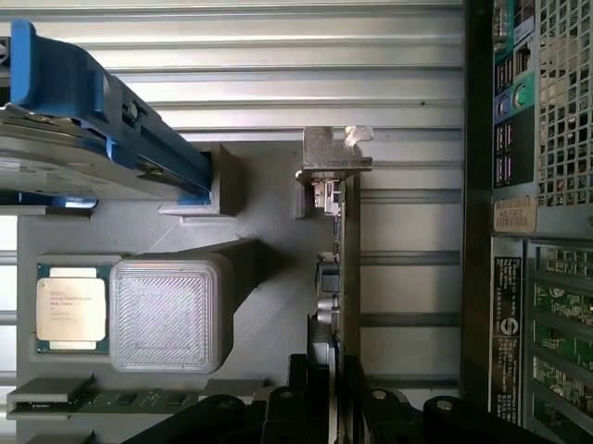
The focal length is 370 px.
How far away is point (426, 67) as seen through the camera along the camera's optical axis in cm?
22.3

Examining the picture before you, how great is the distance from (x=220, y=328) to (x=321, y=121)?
6.78 inches

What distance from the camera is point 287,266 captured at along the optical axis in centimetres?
22.1

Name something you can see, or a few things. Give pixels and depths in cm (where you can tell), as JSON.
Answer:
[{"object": "gpu", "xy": [349, 267]}, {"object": "grey holder", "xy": [268, 231], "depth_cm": 22.1}]

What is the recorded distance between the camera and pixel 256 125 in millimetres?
228

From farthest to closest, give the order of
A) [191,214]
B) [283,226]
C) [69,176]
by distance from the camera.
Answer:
[283,226], [191,214], [69,176]

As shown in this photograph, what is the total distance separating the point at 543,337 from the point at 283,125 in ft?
0.608

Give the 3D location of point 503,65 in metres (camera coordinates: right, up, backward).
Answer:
(0.111, 0.086, -0.192)

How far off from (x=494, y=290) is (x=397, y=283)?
0.053 m

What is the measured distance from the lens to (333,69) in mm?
226

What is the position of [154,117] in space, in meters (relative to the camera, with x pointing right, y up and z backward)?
(-0.043, 0.033, -0.111)

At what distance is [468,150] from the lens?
0.685 ft

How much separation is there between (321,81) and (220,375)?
191 mm

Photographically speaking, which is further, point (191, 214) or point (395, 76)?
point (395, 76)

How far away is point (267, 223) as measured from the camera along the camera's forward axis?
22.1 centimetres

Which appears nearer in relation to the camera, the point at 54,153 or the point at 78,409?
the point at 54,153

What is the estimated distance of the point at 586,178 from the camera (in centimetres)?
13.7

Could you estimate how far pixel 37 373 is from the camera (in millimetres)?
221
